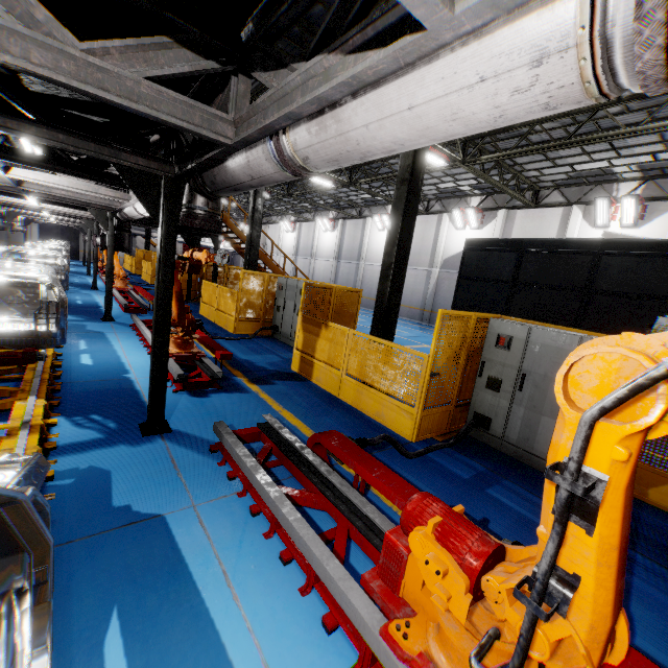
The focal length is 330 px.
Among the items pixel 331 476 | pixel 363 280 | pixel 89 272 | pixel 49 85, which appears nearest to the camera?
pixel 331 476

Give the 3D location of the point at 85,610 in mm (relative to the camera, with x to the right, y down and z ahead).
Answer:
(-1721, 1908, 2309)

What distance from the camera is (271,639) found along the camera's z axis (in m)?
2.30

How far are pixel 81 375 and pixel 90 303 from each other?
892 centimetres

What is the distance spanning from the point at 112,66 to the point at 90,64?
0.38ft

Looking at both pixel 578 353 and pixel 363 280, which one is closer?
pixel 578 353

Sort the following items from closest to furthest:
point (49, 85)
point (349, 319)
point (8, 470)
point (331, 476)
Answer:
1. point (8, 470)
2. point (331, 476)
3. point (49, 85)
4. point (349, 319)

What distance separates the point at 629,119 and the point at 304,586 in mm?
16355

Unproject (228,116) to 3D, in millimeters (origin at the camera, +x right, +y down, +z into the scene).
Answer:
(-816, -1676, 2572)

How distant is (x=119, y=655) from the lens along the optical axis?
6.83ft

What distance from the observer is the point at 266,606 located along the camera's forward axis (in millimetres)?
2518

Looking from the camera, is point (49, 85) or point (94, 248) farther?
point (94, 248)

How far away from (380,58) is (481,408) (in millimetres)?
5785

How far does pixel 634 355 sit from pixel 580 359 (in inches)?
6.5

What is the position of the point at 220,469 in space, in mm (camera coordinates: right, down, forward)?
(-1384, 1652, 4082)

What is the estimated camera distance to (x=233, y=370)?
786 centimetres

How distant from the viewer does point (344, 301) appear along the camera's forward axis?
9219mm

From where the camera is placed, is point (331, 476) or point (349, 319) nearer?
point (331, 476)

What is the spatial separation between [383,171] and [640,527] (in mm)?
20444

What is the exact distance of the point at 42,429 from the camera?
4105mm

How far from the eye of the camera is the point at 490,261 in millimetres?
11273

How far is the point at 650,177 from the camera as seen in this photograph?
15.3 m

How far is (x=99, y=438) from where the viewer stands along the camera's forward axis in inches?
170
